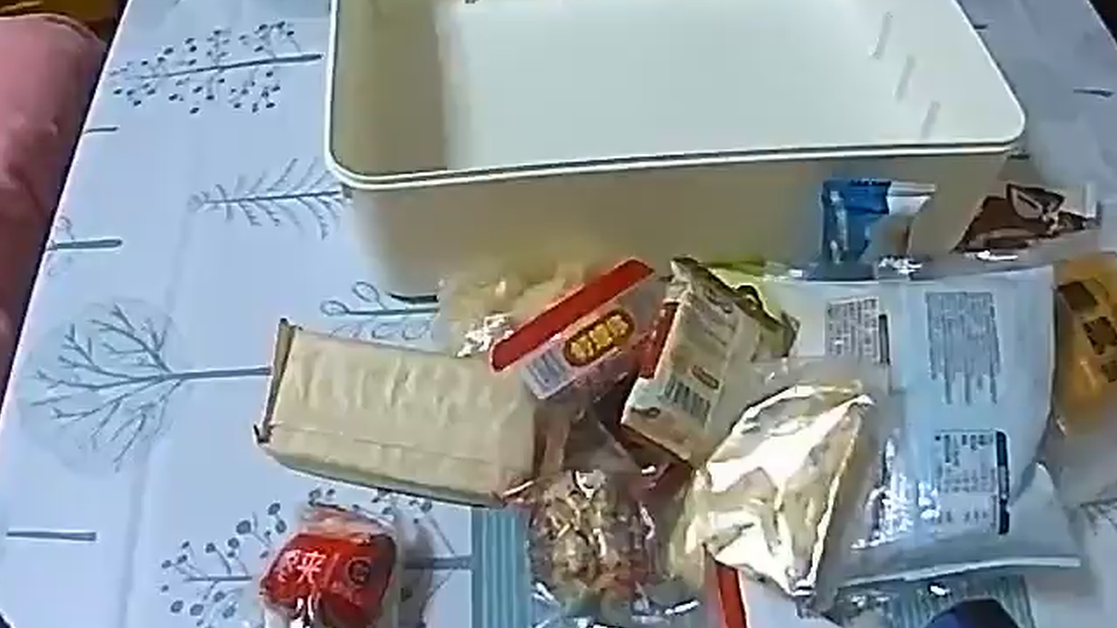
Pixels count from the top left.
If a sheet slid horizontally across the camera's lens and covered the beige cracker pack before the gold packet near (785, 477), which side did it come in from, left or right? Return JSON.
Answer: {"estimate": "left"}
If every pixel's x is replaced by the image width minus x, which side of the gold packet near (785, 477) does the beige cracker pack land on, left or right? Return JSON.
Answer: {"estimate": "right"}
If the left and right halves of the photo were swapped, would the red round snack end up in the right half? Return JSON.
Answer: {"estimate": "yes"}
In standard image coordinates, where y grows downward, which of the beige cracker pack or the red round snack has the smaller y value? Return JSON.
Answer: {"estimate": "the beige cracker pack"}
